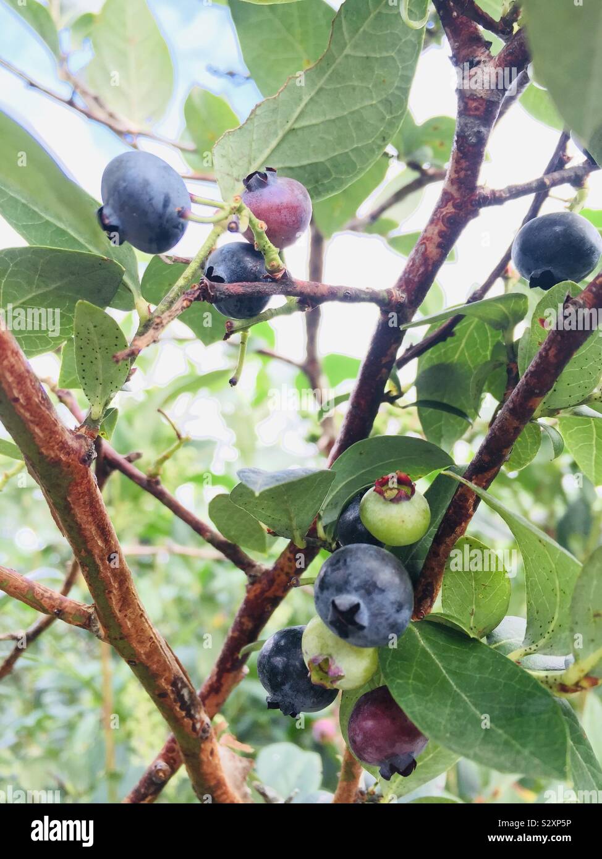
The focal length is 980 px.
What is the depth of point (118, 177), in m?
0.141
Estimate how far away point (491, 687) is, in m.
0.134
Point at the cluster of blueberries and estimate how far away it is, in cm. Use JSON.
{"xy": [355, 626], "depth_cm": 13.4}
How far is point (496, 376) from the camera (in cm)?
17.9
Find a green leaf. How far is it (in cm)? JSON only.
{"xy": [476, 701], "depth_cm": 13.3}
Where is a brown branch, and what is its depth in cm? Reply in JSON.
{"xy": [361, 397], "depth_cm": 17.4}
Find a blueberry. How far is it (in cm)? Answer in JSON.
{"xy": [364, 595], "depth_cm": 13.2}
